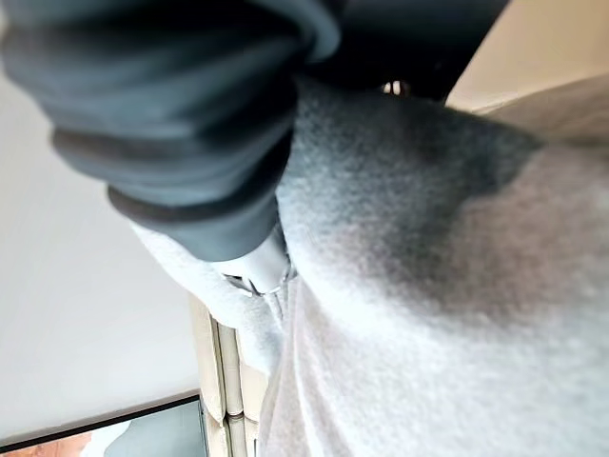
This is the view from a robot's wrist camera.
By my estimate, the spot at column 185, row 225 is 65 millimetres from the camera.
The camera is separated from the spot at column 173, row 213 by 64 millimetres.
The depth of the spot at column 95, row 378 is 895 millimetres.
In the real scene, the spot at column 115, row 197 and the spot at column 141, row 387 are separated by 1083 millimetres, point to point.
The spot at column 115, row 197 has a depth from the camera of 67 millimetres.
Between the spot at column 141, row 387 and the spot at column 453, row 392, the one closer to the camera is the spot at column 453, row 392.
The distance from the camera to the spot at column 421, row 214 is 62 millimetres.
